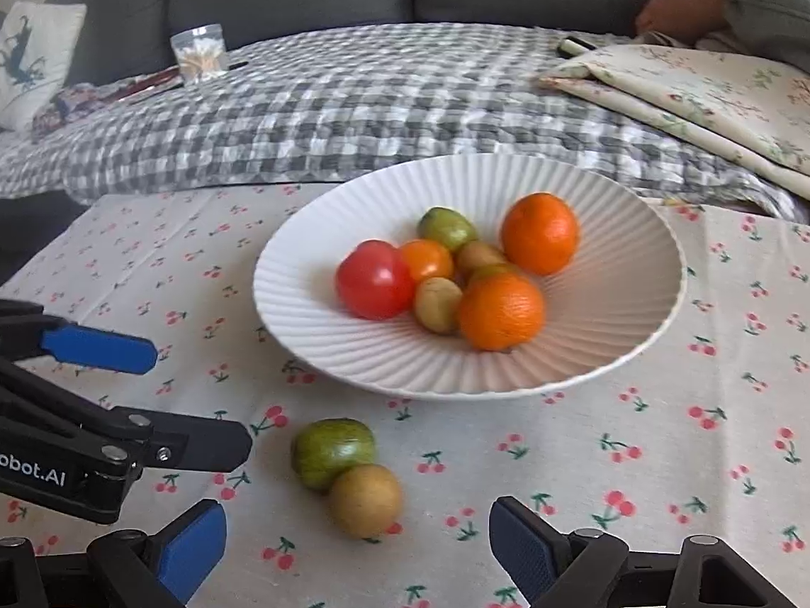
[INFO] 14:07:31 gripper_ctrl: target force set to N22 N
Using depth, how far is the red tomato at column 373, row 280 from the white ribbed plate at column 628, row 330? (Unit: millimeters)
=> 116 millimetres
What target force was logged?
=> The logged target force was N22 N.
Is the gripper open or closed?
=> It's open.
Ignore everything else; how wide is the brown fruit at column 365, row 501? (Unit: millimeters)
=> 27 millimetres
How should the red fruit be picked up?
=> Grip it gently around its sides so the skin isn't bruised or split.
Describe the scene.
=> A white ribbed dish holding red, orange, green and tan fruit sits on a cloth printed with cherries, with a green fruit and a tan one lying in front of it. Black gripper parts with blue pads reach in from the left and bottom edges. Behind the dish are a gray and white checked quilt, a clear cup of small white-tipped sticks and a folded floral cloth.
